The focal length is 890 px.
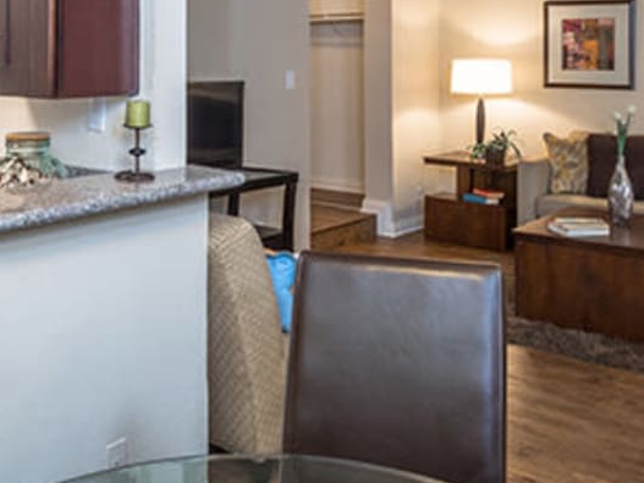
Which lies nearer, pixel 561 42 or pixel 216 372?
pixel 216 372

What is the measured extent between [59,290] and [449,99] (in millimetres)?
5644

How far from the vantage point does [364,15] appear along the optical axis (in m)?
7.03

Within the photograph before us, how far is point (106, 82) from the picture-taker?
2.52 metres

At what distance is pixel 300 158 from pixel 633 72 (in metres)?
2.53

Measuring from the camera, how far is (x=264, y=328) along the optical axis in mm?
2854

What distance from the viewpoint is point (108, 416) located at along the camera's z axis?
2.36 metres

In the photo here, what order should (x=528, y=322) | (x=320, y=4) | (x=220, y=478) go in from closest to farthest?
(x=220, y=478)
(x=528, y=322)
(x=320, y=4)

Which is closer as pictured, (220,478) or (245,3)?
(220,478)

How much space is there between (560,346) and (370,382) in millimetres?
2849

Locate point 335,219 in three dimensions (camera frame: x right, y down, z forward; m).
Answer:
(0.10, -0.17, 6.71)

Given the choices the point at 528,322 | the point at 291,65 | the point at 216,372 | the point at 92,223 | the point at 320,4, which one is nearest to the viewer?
the point at 92,223

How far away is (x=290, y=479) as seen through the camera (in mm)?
1548

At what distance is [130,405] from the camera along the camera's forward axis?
7.94ft

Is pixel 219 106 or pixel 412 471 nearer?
pixel 412 471

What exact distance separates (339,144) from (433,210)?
1425 mm

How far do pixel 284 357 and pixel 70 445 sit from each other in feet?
2.92

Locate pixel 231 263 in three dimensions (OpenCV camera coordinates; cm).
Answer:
(-28, 7, 276)

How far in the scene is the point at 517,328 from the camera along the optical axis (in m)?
4.65

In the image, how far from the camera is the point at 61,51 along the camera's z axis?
7.83ft

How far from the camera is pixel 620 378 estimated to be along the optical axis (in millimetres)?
3992

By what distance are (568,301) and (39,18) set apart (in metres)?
3.15

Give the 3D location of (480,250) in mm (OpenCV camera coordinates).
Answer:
(1166, 63, 6557)
